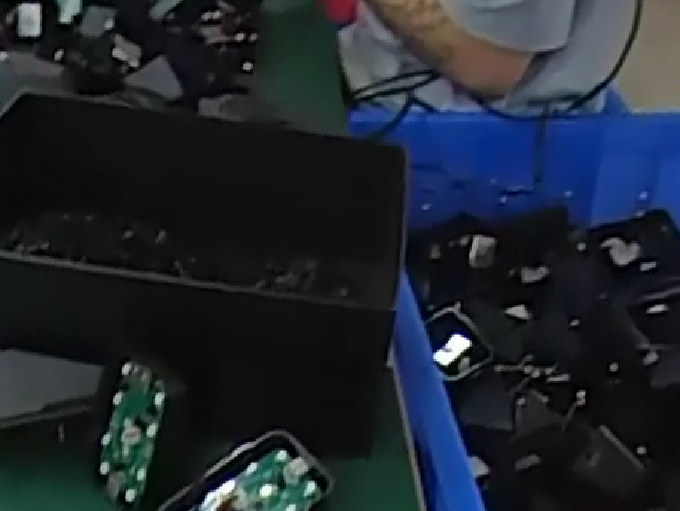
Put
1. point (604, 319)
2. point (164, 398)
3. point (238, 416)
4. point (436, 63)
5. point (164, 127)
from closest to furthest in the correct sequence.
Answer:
1. point (164, 398)
2. point (238, 416)
3. point (164, 127)
4. point (604, 319)
5. point (436, 63)

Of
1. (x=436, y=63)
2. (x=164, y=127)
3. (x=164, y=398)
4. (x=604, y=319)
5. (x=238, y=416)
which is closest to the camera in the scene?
(x=164, y=398)

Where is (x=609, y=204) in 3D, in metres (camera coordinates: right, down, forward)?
(0.228, -0.043, 0.934)

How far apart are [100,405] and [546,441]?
352 millimetres

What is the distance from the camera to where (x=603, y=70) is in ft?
3.185

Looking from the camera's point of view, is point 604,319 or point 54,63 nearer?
point 54,63

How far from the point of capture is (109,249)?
611mm

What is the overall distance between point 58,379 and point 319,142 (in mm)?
218

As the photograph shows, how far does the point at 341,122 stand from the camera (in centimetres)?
92.6

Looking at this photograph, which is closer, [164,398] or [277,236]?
[164,398]

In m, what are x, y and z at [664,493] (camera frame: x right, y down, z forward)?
(0.203, 0.149, 0.693)

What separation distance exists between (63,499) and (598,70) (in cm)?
65.6

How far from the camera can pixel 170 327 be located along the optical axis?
494mm

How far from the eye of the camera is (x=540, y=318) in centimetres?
84.1

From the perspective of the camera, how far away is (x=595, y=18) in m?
0.922

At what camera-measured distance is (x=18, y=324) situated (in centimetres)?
50.0

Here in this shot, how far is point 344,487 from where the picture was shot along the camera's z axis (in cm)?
50.0

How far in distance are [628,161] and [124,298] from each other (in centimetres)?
57.9

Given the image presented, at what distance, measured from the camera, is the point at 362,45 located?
103.8 centimetres

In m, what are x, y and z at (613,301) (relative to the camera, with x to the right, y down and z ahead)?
(0.214, 0.036, 0.863)

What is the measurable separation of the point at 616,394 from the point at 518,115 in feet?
0.954

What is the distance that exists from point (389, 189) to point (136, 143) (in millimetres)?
151

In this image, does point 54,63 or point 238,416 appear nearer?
point 238,416
